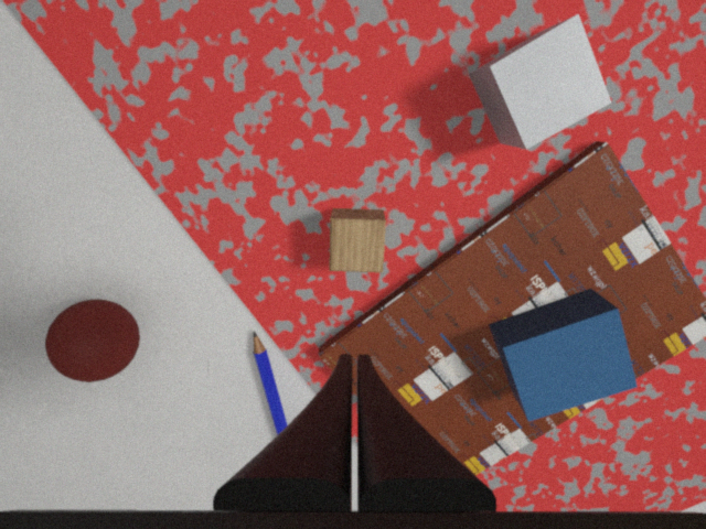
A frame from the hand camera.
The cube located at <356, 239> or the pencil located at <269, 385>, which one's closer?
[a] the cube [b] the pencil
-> a
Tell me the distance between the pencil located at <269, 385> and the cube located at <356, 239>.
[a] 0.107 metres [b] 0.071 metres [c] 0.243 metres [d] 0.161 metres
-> a
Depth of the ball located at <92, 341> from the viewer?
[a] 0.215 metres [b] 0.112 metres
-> a
